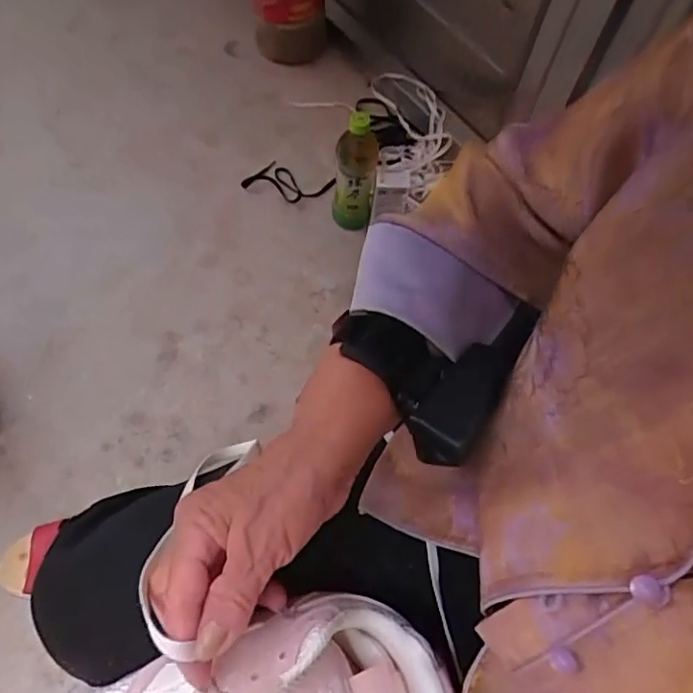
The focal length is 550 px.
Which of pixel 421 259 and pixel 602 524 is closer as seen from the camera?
pixel 602 524

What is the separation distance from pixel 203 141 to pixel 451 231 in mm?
1008

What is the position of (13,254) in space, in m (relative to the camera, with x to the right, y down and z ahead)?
(-0.607, -0.168, 1.009)

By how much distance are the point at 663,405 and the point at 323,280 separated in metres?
0.809

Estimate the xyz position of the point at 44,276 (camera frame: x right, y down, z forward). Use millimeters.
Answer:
(-555, -129, 1017)

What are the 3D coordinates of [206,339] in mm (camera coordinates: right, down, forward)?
(-227, -11, 896)

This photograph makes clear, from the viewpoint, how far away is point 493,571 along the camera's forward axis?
0.255m

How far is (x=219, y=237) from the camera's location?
1.077 m

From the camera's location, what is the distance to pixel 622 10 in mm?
555

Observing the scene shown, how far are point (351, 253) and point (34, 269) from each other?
580 millimetres

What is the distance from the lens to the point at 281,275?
101.9cm

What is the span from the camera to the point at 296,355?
921 millimetres

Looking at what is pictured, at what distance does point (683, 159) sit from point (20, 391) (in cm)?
90.2

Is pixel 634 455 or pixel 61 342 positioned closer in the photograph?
pixel 634 455

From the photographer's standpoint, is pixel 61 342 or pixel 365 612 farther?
pixel 61 342

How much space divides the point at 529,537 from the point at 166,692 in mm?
196

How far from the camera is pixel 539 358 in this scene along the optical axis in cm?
27.0

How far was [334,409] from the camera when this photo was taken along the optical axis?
281 millimetres

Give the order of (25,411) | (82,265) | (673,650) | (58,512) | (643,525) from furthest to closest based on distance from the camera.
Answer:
(82,265) → (25,411) → (58,512) → (643,525) → (673,650)

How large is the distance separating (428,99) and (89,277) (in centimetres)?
77.4

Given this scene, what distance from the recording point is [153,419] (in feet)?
2.750

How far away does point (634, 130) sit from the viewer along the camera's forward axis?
0.787 feet

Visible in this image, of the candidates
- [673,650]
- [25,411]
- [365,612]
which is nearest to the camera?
[673,650]
